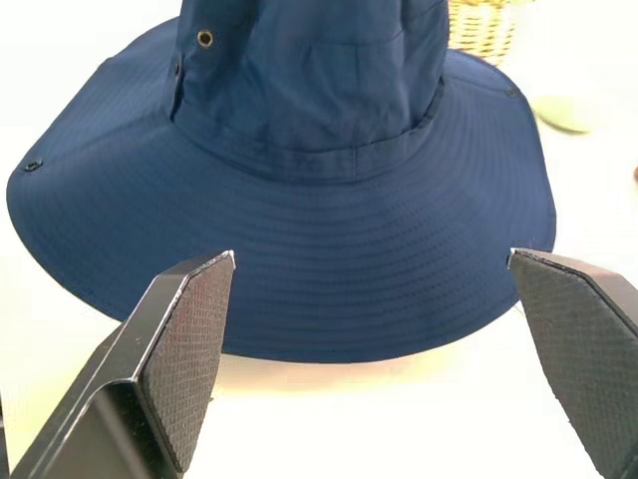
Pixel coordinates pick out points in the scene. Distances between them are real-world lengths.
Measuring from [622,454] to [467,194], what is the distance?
0.468ft

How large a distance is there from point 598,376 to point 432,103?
0.532ft

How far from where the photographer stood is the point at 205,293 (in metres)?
0.083

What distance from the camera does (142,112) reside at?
205 mm

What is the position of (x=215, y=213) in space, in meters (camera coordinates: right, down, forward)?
(-0.044, -0.012, 0.178)

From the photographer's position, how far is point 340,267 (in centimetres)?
17.4

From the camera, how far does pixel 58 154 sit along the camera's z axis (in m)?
0.195

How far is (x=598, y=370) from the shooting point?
7.1cm

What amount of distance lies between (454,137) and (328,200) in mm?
82

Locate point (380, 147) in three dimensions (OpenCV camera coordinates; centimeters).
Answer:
(3.1, -4.3, 18.6)

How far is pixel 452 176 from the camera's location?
0.198 m

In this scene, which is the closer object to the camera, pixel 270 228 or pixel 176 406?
pixel 176 406

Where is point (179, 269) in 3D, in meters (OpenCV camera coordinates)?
(-0.028, 0.006, 0.081)

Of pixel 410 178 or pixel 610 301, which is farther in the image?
pixel 410 178

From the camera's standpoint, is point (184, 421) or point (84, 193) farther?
point (84, 193)

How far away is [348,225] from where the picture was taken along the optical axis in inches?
7.14

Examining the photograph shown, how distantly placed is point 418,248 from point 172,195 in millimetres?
115

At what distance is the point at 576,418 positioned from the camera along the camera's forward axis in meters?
0.079

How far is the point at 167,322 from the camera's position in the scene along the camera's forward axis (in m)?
0.066

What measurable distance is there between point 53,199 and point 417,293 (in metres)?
0.171

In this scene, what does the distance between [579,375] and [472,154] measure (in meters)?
0.154
